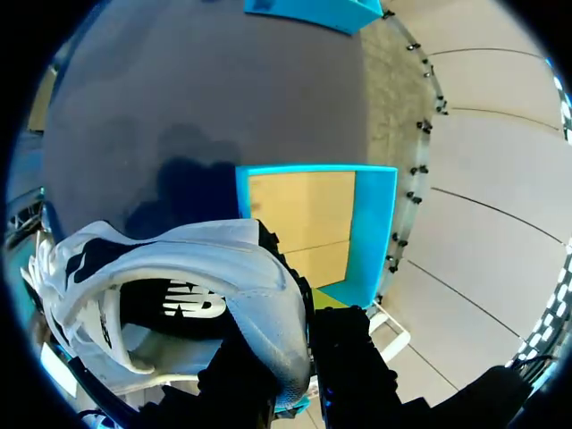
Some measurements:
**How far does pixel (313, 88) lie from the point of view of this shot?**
355 mm

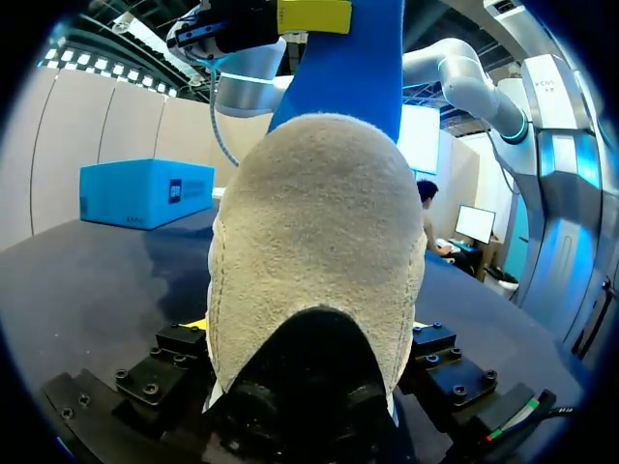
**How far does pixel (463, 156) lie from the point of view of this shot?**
1974 mm

